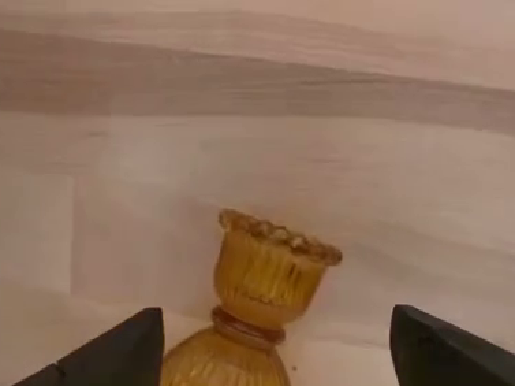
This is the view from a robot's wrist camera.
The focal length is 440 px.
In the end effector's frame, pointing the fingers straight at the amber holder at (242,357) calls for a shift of 9 millimeters to the left and 24 millimeters down.
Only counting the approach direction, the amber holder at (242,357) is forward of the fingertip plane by 21 millimeters.
